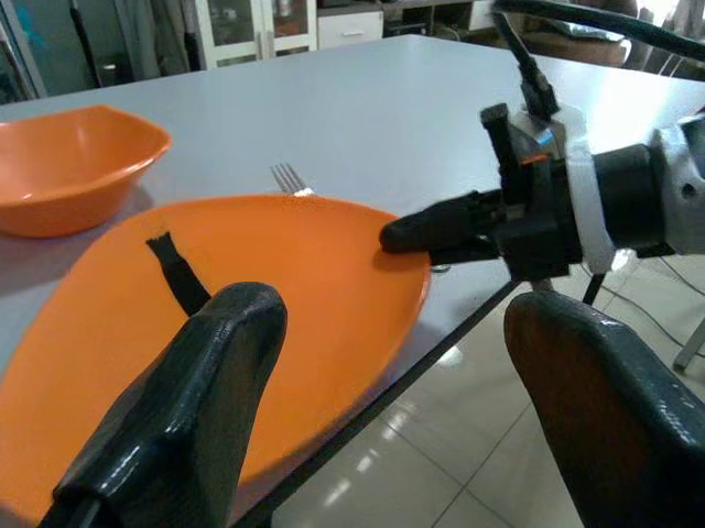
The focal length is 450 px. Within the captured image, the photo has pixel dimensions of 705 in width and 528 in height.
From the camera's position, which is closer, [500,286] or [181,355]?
[181,355]

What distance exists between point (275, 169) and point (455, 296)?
22.8 centimetres

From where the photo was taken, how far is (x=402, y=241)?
24.7cm

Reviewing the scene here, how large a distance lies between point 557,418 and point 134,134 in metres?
0.419

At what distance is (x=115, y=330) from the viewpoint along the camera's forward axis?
0.244m

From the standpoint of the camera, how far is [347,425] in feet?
0.707

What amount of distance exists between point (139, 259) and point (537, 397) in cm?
26.0

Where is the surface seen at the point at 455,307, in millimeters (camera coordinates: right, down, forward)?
(63, 26, 281)

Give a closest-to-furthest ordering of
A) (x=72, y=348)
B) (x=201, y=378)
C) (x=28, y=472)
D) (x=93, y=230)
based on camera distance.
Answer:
1. (x=201, y=378)
2. (x=28, y=472)
3. (x=72, y=348)
4. (x=93, y=230)

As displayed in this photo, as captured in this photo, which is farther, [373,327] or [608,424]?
[373,327]

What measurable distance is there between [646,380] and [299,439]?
0.142 m

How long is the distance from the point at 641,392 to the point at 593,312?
22 millimetres

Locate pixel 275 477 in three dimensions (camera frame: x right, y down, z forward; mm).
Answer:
(-34, 91, 192)

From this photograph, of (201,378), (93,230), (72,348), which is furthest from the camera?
(93,230)

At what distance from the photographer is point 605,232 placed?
185 mm

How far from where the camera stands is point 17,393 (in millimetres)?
204

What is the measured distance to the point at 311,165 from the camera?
0.440 meters

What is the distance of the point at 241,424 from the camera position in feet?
0.259

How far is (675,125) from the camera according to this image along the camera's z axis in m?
0.178

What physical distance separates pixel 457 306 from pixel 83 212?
266mm

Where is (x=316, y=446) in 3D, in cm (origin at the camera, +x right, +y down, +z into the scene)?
(-1.7, 8.2, 20.3)

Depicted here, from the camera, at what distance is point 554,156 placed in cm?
20.7

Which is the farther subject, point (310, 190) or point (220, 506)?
point (310, 190)
